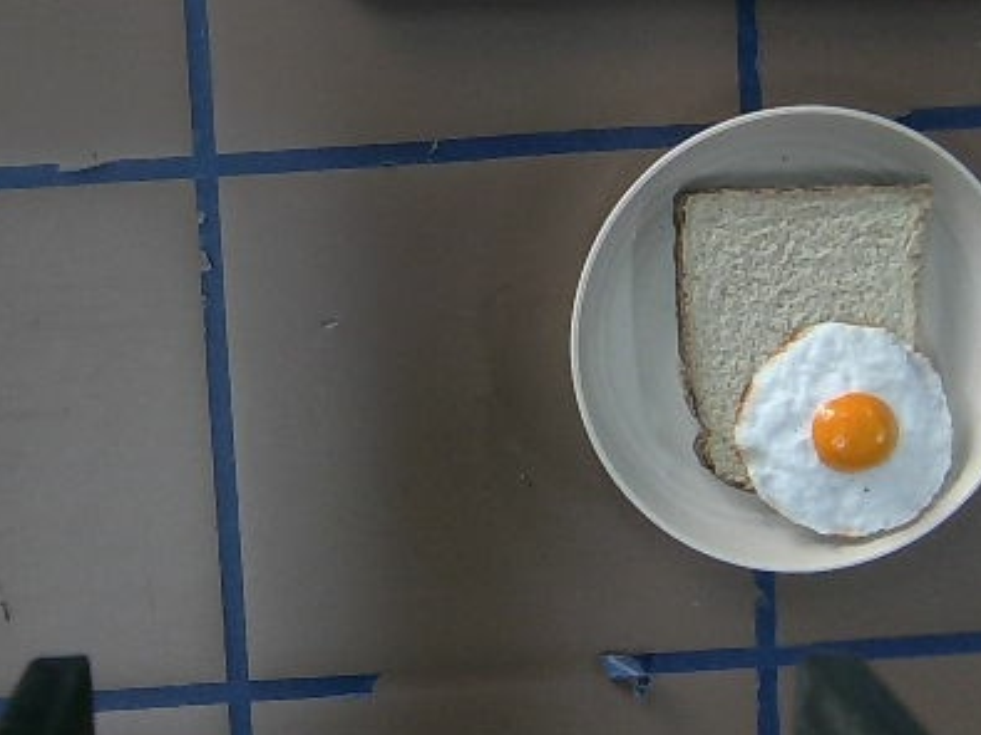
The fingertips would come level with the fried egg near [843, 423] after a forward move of 0.323 m.
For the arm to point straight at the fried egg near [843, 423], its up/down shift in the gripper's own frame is 0.042 m down.
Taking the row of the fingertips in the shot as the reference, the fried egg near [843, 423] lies above it.
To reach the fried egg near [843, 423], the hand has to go right.
